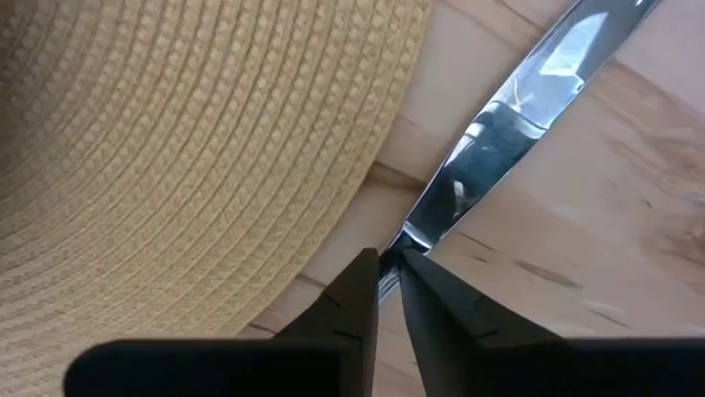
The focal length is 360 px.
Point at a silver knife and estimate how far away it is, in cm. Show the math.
Position in the image: (501, 121)
Edges: (478, 114), (524, 154)
Apparent size = sqrt((524 - 478)^2 + (154 - 114)^2) = 61 px
Actual size: about 1.9 cm
Depth = focal length * actual size / apparent size = 360 * 1.9 / 61 = 11.2 cm
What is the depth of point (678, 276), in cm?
11.8
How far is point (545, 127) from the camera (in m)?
0.105
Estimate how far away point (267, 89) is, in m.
0.100
